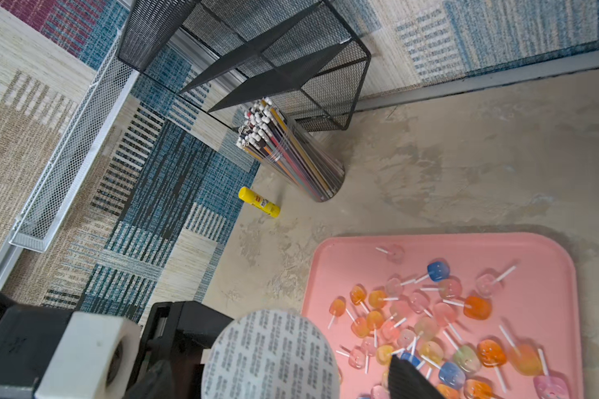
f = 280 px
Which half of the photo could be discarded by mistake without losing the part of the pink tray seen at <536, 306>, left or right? left
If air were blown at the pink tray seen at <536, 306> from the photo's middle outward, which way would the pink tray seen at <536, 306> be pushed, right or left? right
